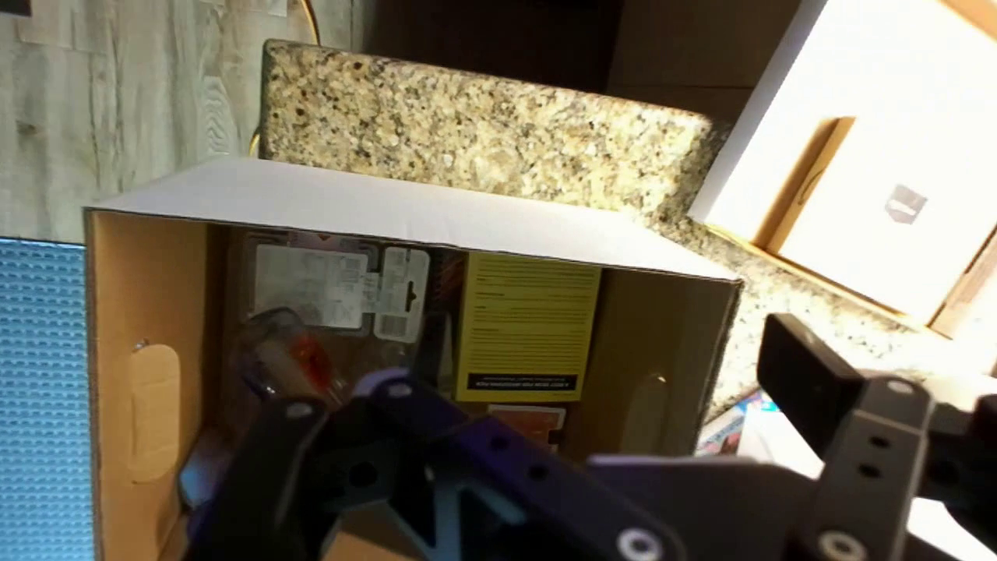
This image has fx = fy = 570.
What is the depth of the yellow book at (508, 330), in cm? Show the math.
Actual size ≈ 13.5 cm
Edges: (460, 325), (590, 339)
Size in the image = √((590 - 460)² + (339 - 325)²) = 131 px
Depth = focal length · actual size / size in the image = 570 · 13.5 / 131 = 58.7 cm
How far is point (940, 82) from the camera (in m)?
0.65
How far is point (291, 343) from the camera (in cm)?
55.1
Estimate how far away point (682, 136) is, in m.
0.60
